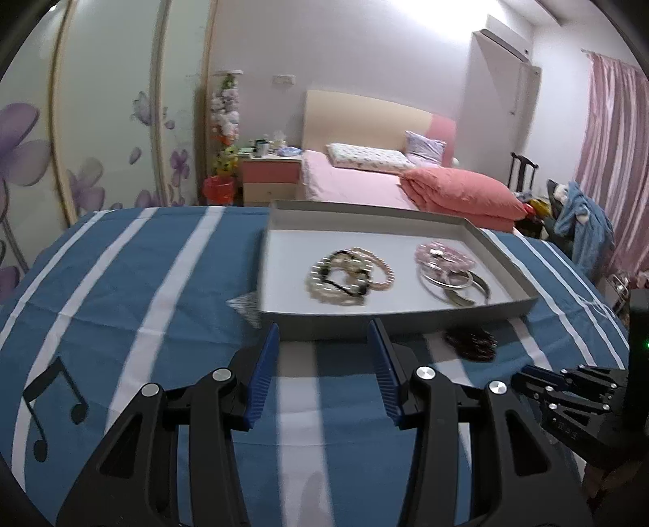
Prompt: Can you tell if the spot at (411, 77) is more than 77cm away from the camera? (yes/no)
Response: yes

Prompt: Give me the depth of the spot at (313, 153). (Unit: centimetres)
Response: about 195.3cm

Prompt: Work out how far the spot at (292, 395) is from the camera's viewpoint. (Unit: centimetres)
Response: about 15.6cm

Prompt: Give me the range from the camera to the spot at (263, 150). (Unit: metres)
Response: about 1.786m

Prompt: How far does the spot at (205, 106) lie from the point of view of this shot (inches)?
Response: about 64.0in

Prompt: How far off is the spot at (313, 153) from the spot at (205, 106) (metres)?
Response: about 1.053m

